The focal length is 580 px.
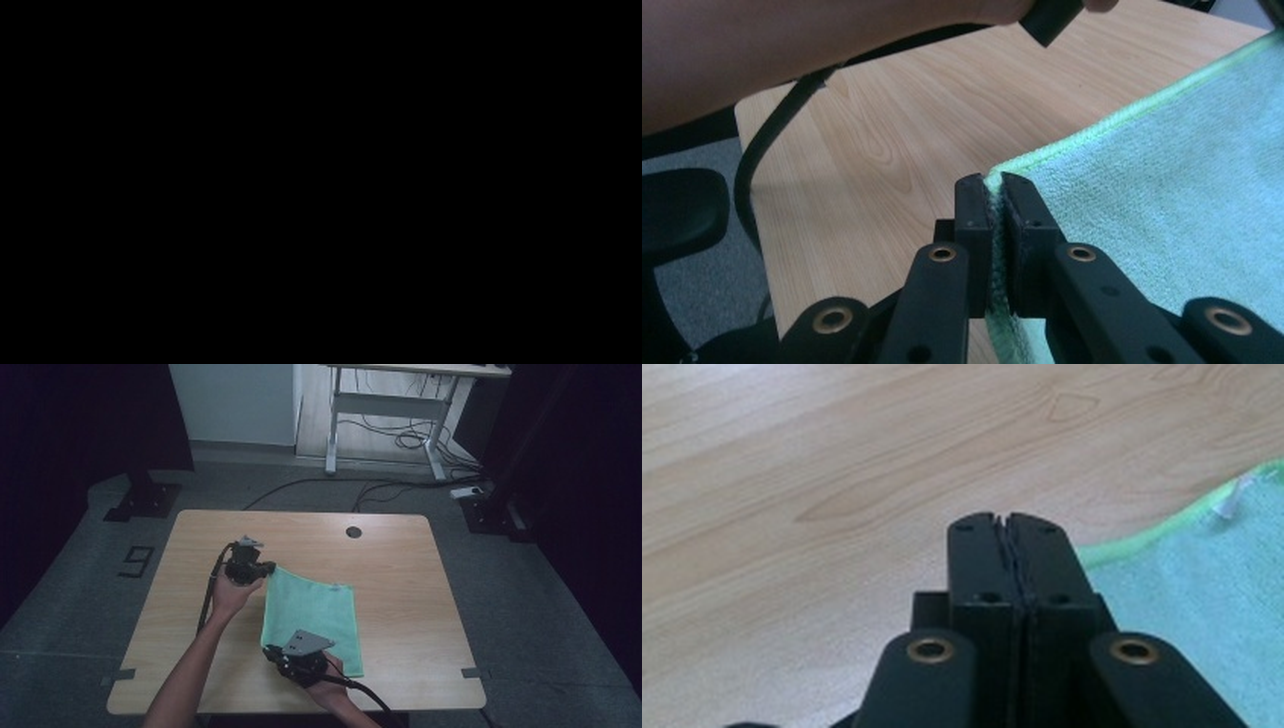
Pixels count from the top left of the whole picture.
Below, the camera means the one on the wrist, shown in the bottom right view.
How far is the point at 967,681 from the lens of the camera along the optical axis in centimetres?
7.2

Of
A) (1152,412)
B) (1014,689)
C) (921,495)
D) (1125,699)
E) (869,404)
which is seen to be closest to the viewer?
(1125,699)

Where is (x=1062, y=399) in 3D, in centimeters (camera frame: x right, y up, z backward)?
(4.8, 7.0, -28.2)

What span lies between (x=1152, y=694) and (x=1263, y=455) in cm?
25.8

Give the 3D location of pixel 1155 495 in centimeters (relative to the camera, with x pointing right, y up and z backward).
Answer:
(8.7, 2.2, -26.0)

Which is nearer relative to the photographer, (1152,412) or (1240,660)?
(1240,660)

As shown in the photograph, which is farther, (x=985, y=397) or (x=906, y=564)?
(x=985, y=397)

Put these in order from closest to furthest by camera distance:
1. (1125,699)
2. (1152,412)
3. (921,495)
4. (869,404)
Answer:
1. (1125,699)
2. (921,495)
3. (869,404)
4. (1152,412)

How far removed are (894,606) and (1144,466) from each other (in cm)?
13.6

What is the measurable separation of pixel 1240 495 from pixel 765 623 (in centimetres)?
21.3

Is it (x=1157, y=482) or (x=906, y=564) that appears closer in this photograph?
(x=906, y=564)

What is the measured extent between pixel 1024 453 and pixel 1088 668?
0.192 meters

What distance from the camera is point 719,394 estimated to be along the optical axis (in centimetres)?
25.0

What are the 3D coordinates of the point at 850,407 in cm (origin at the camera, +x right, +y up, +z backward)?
(-5.0, 6.1, -25.7)

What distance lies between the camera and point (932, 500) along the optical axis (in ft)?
0.782

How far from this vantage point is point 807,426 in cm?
24.8

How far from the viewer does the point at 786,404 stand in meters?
0.252

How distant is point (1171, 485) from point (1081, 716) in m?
0.203

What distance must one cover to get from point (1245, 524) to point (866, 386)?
0.182 metres

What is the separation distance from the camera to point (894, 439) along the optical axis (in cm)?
25.2

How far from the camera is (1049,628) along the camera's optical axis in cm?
8.7

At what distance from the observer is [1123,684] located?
0.071 metres

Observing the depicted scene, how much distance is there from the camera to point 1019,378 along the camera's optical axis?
0.933 feet
